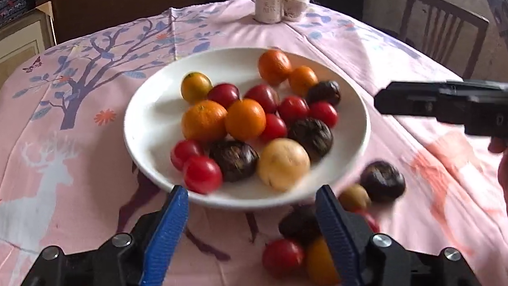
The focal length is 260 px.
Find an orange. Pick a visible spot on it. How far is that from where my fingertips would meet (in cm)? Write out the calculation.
Where the fingertips would meet: pixel (251, 194), depth ≈ 13.1 cm
Orange: pixel (202, 122), depth ≈ 22.4 cm
Forward = object depth − fingertip depth = 22.4 − 13.1 = 9.3 cm
Right of the fingertips ≈ -4.3 cm
Down from the fingertips ≈ -3.9 cm
Straight-line distance = √(forward² + right² + down²) = √(9.3² + (-4.3)² + (-3.9)²) = 11.0 cm
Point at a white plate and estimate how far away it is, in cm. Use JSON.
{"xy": [151, 126], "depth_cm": 26.4}
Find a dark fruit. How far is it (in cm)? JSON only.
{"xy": [383, 180], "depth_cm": 20.1}
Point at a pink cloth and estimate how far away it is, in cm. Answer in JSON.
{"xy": [47, 144], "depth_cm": 25.3}
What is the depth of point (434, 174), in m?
0.219
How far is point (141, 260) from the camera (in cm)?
6.8
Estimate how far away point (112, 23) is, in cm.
102.7
